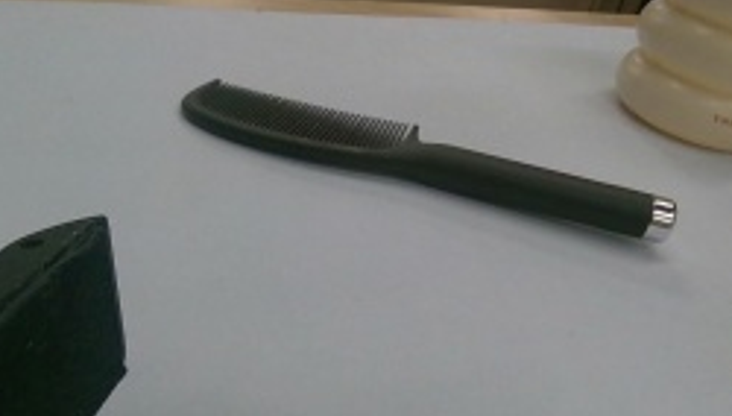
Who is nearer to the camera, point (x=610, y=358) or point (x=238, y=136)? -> I'd say point (x=610, y=358).
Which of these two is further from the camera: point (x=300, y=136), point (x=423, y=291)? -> Point (x=300, y=136) is the farther one.
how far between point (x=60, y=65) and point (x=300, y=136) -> My estimate is 13cm.
